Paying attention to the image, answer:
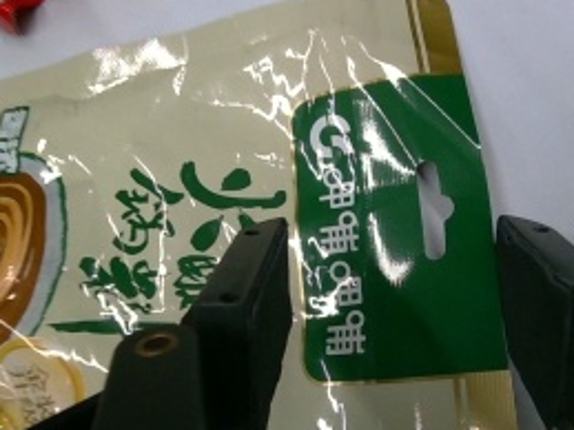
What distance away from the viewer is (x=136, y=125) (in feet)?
0.50

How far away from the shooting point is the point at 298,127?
0.437ft

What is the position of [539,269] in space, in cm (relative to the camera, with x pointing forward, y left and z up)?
(7.3, -4.0, -0.9)

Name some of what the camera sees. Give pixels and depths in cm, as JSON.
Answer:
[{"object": "green-topped pouch", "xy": [216, 229], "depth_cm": 13.2}]

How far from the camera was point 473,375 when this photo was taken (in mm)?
97

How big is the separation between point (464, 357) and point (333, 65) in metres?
0.08

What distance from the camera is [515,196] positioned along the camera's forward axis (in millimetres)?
111

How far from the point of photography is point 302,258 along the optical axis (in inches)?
4.90

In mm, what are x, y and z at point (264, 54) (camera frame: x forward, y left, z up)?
(142, 6, 47)

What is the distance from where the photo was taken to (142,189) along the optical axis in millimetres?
141

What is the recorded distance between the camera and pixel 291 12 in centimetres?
14.2

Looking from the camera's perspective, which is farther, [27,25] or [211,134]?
[27,25]

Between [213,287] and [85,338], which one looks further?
[85,338]

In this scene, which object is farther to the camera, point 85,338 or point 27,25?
point 27,25

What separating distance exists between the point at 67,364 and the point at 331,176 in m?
0.08

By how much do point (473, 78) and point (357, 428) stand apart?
91mm

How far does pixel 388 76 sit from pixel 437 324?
0.07 m

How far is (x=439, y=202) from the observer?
0.11m
